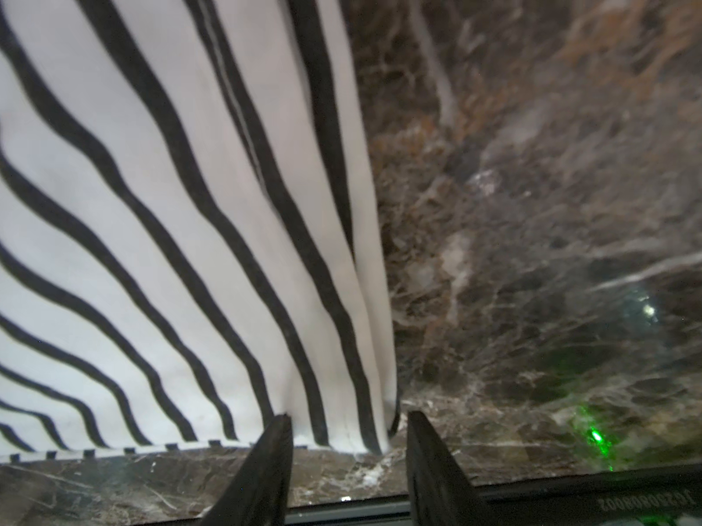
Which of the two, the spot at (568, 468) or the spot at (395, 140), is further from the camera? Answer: The spot at (568, 468).
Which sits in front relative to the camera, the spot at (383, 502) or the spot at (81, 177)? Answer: The spot at (81, 177).
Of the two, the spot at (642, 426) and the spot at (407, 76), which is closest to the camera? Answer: The spot at (407, 76).
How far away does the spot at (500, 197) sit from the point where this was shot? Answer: 6.8 cm.
